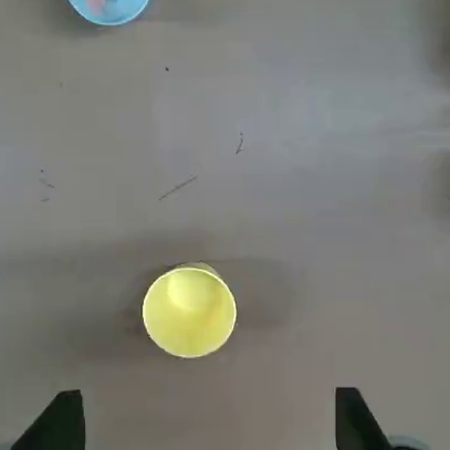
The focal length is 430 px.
[INFO] the yellow cup at pixel (189, 304) z distance from camera (centimeters): 41.3
[INFO] the yellow cup at pixel (189, 304) lateral displacement (centimeters): left: 3.8
